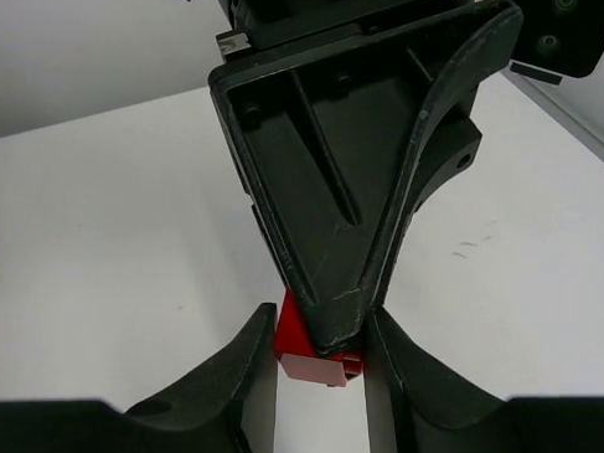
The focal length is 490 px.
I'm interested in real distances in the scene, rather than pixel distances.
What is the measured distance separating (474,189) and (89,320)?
0.395 m

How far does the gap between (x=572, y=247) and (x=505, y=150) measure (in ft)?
0.477

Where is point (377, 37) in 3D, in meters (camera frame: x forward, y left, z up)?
(0.149, -0.023, 0.057)

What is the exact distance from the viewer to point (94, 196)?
20.26 inches

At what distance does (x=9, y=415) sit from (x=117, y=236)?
1.545 ft

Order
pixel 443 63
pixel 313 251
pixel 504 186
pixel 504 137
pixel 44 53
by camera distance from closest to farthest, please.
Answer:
1. pixel 313 251
2. pixel 443 63
3. pixel 504 186
4. pixel 504 137
5. pixel 44 53

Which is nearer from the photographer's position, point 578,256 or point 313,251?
point 313,251

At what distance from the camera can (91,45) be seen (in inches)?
24.53

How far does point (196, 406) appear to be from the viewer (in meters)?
0.077

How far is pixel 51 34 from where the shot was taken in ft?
1.964

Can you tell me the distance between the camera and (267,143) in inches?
5.92

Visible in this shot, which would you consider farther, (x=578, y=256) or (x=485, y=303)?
(x=578, y=256)

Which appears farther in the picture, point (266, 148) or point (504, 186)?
point (504, 186)

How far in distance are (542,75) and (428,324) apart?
0.255 meters

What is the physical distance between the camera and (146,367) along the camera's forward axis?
390 mm

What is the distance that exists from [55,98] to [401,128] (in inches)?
24.60

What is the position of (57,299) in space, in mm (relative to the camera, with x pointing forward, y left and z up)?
(434, 213, -64)

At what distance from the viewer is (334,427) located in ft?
1.169

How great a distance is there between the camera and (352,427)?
0.356m

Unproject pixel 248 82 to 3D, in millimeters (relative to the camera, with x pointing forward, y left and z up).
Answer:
(145, 15, 42)

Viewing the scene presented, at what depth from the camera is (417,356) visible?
99 millimetres

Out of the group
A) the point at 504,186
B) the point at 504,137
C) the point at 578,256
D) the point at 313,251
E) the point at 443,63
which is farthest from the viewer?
the point at 504,137

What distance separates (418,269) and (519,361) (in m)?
0.117
